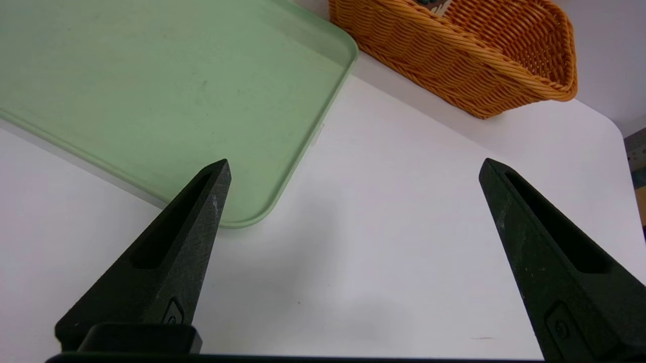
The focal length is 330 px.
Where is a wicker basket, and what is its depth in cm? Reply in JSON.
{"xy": [487, 54], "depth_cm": 29.9}
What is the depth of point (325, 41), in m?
0.367
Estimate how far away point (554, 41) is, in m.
0.382
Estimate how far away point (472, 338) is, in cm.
25.5
